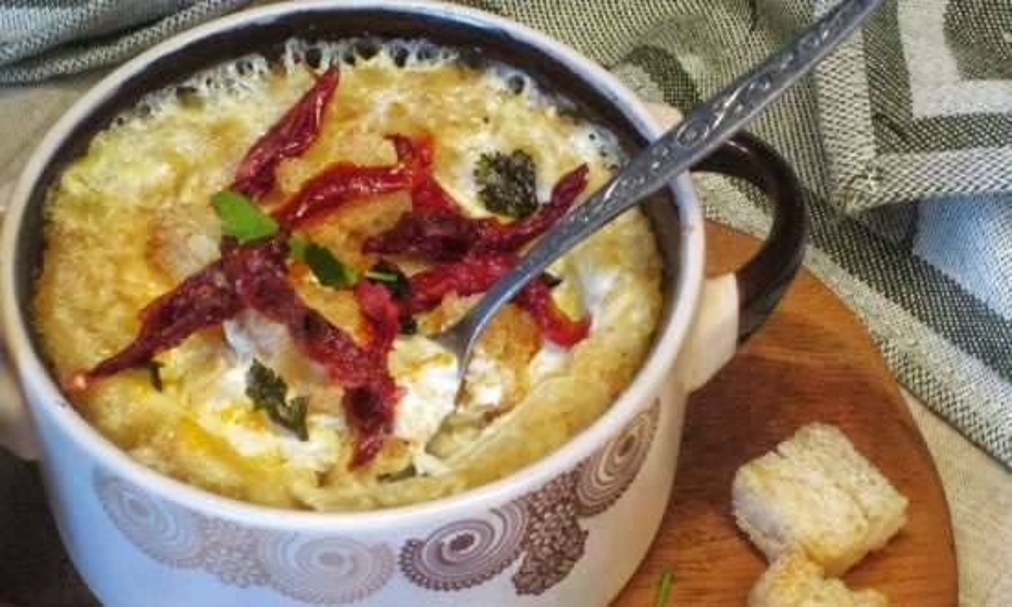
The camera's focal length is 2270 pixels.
true width of the toasted bread piece @ (817,501): 24 mm
distance camera to the toasted bread piece @ (817,501): 427 mm
the baked egg dish width (real): 111 mm
